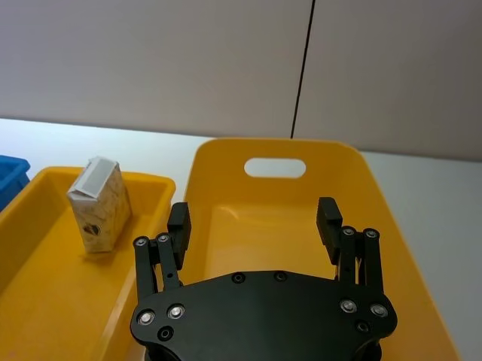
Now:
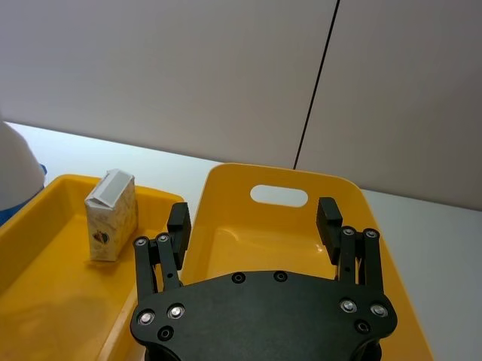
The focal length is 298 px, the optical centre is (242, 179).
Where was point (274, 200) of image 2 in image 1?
[272, 172]
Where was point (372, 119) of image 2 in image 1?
[370, 76]
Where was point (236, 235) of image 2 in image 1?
[234, 212]
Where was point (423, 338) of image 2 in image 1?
[434, 309]
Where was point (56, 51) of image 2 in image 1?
[22, 33]
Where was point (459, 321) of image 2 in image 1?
[470, 280]
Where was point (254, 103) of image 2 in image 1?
[242, 70]
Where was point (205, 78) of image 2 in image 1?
[187, 48]
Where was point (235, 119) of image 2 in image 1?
[223, 90]
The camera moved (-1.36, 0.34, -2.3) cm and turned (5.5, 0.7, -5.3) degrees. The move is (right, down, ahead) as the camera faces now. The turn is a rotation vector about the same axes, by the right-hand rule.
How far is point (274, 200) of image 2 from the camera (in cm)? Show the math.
In image 1: (272, 172)
Lens distortion: small
With the camera's turn undone = (272, 172) rotated by (-5.5, -0.7, 5.3) degrees = (268, 203)
Shift in x = 268 - 274 = -6 px, too small to triangulate
Depth by eye ≈ 55.1 cm
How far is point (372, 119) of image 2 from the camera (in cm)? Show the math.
In image 1: (370, 76)
Lens distortion: small
With the camera's turn undone = (370, 76) rotated by (-5.5, -0.7, 5.3) degrees = (370, 119)
Shift in x = 370 - 372 = -2 px, too small to triangulate
Depth by eye ≈ 52.8 cm
